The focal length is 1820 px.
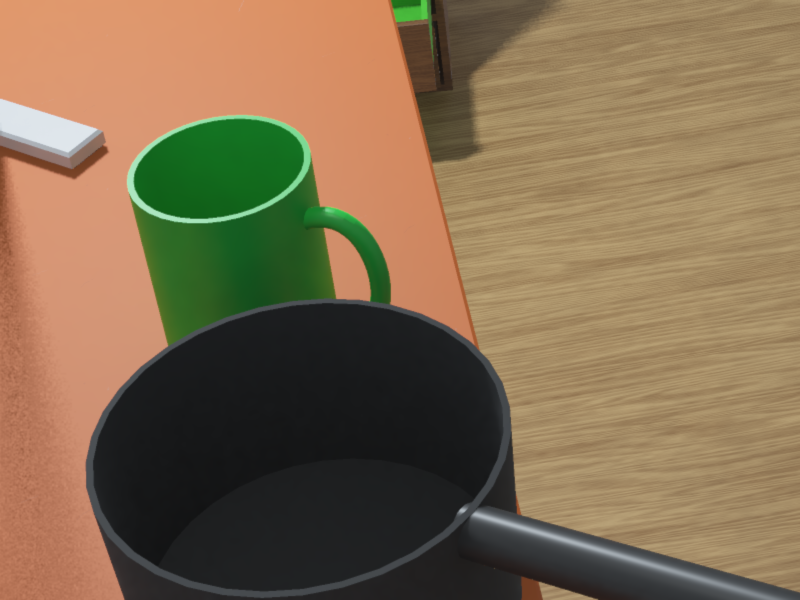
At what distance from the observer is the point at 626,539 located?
200.3 cm

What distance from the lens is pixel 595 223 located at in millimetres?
2452

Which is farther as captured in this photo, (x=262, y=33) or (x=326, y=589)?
(x=262, y=33)

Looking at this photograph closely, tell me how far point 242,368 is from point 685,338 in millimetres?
1511

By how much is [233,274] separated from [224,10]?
40.1 centimetres

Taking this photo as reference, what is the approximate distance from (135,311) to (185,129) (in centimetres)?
12.3

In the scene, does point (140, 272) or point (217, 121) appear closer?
point (217, 121)

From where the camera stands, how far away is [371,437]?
0.83m

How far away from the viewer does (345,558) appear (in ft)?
2.60

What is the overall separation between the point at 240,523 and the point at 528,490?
128.7 cm

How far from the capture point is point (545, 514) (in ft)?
6.71

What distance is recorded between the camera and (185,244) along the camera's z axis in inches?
32.26

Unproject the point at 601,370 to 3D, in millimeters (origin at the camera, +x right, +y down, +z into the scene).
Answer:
(246, 86, 2222)

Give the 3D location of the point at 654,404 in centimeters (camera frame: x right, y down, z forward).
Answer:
(30.2, 12.4, 216.5)

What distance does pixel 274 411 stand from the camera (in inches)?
32.24

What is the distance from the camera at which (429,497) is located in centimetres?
81.5

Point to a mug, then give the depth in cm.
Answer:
(244, 244), 81.9 cm

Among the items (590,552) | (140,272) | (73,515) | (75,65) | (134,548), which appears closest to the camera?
(590,552)
